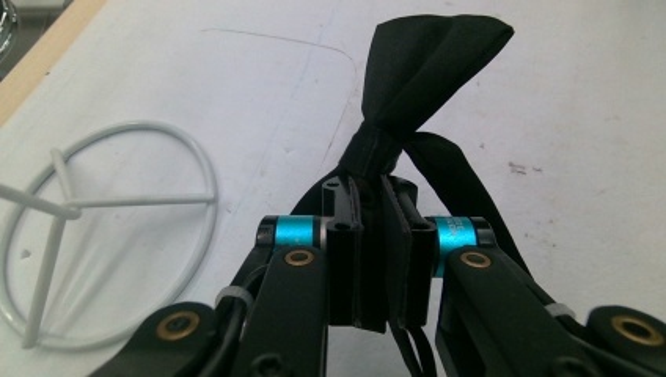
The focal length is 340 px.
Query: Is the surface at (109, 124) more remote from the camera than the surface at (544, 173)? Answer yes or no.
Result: yes
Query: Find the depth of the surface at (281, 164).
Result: 0.201 m
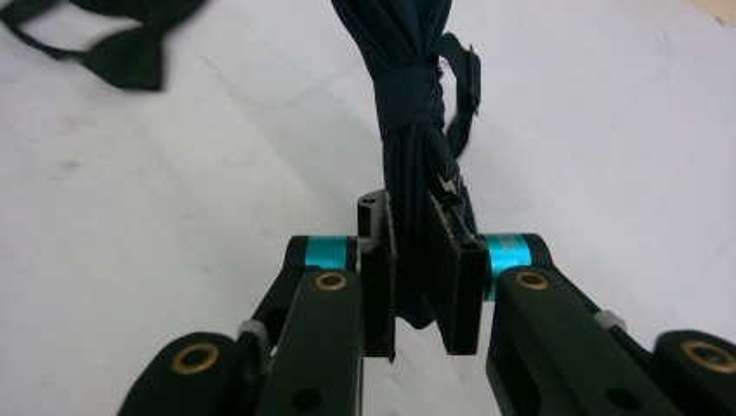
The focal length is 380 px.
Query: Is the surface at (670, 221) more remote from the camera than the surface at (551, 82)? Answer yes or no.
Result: no
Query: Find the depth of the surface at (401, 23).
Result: 0.081 m
